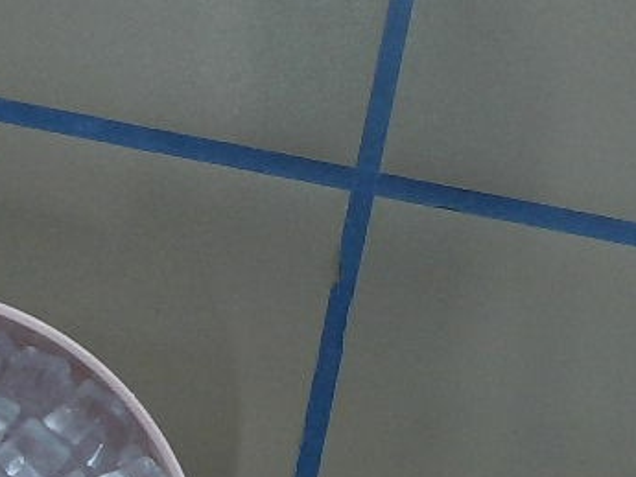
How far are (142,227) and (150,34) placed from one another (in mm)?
83

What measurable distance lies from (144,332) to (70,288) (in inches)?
1.44

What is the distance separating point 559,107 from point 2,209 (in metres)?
0.240

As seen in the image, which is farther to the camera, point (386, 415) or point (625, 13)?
point (625, 13)

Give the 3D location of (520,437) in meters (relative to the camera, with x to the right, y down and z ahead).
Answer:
(0.085, 0.084, 0.360)

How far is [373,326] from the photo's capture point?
36.1cm

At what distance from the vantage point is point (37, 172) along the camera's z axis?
0.357 metres

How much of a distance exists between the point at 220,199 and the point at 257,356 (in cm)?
6.8

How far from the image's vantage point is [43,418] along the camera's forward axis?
0.291m

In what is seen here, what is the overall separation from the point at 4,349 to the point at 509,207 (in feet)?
0.699

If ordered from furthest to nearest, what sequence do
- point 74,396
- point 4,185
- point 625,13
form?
point 625,13 → point 4,185 → point 74,396

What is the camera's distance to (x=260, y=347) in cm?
35.6

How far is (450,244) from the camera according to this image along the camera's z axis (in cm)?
36.7

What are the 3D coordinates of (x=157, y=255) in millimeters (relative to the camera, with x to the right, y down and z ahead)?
(-68, 7, 357)

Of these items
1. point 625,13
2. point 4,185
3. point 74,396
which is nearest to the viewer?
point 74,396

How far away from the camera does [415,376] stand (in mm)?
360

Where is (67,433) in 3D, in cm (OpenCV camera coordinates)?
(-8.9, 6.9, 29.2)

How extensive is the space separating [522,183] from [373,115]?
0.227 feet

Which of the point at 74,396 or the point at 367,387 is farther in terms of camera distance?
the point at 367,387

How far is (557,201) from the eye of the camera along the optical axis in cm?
37.2

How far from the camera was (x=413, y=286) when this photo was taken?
1.194ft

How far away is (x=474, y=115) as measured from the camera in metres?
0.374
